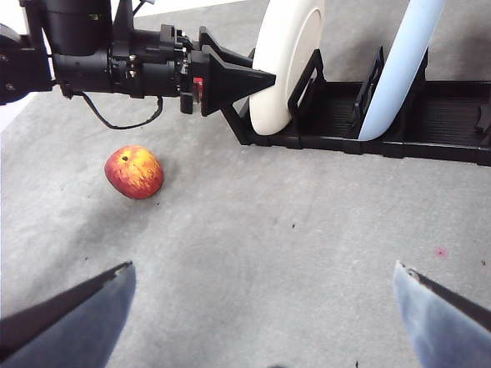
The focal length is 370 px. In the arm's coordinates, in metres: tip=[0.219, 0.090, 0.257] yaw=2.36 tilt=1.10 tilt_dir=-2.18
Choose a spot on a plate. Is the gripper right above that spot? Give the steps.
Plate: pixel (288, 57)
Spot straight below the gripper: below the image
Error right in the image ≈ -0.014 m
Error up in the image ≈ 0.303 m
Image right, in the arm's axes = (cos(yaw), sin(yaw)) = (cos(2.36), sin(2.36)) = (-0.710, 0.704)
Image up, in the arm's axes = (-sin(yaw), cos(yaw)) = (-0.704, -0.710)
Move = error right × image right + error up × image up = -0.014 × (-0.710, 0.704) + 0.303 × (-0.704, -0.710) = (-0.203, -0.225) m
New position = tip + move = (0.219, 0.090) + (-0.203, -0.225) = (0.016, -0.135) m
Distance to move = √((-0.203)² + (-0.225)²) = 0.303 m
Lined up (within 0.02 m)? 0.303 ≥ 0.02, so no
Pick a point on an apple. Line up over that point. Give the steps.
Apple: pixel (134, 171)
Spot straight below the gripper: below the image
Error right in the image ≈ -0.254 m
Error up in the image ≈ 0.287 m
Image right, in the arm's axes = (cos(yaw), sin(yaw)) = (cos(2.36), sin(2.36)) = (-0.710, 0.704)
Image up, in the arm's axes = (-sin(yaw), cos(yaw)) = (-0.704, -0.710)
Move = error right × image right + error up × image up = -0.254 × (-0.710, 0.704) + 0.287 × (-0.704, -0.710) = (-0.022, -0.383) m
New position = tip + move = (0.219, 0.090) + (-0.022, -0.383) = (0.197, -0.293) m
Distance to move = √((-0.022)² + (-0.383)²) = 0.384 m
Lined up to begin with (within 0.02 m)? 0.384 ≥ 0.02, so no
